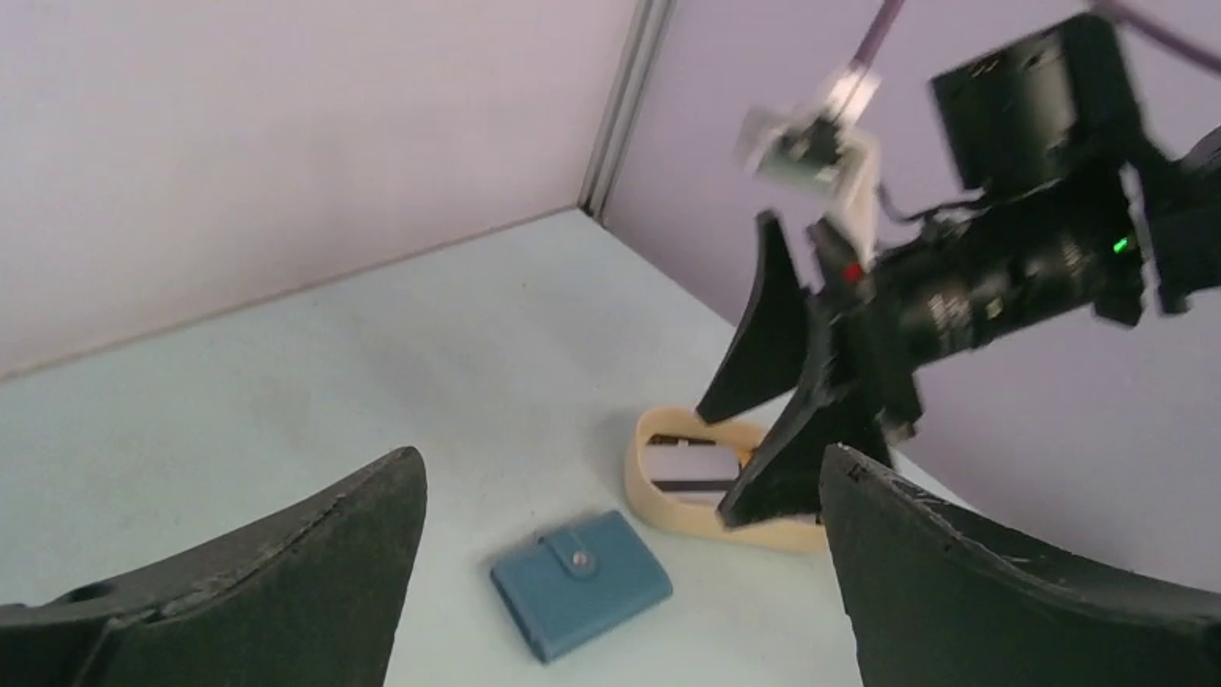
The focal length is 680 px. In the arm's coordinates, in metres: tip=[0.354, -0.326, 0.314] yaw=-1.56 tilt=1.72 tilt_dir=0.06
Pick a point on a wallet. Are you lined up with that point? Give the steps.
Wallet: pixel (582, 580)
Spot straight below the gripper: below the image
Error right in the image ≈ 0.056 m
Error up in the image ≈ 0.147 m
Image right, in the arm's axes = (cos(yaw), sin(yaw)) = (cos(-1.56), sin(-1.56)) = (0.011, -1.000)
Image up, in the arm's axes = (-sin(yaw), cos(yaw)) = (1.000, 0.011)
Move = error right × image right + error up × image up = 0.056 × (0.011, -1.000) + 0.147 × (1.000, 0.011) = (0.148, -0.054) m
New position = tip + move = (0.354, -0.326) + (0.148, -0.054) = (0.502, -0.380) m
Distance to move = √(0.148² + (-0.054)²) = 0.158 m
Lined up (within 0.02 m)? 0.158 ≥ 0.02, so no
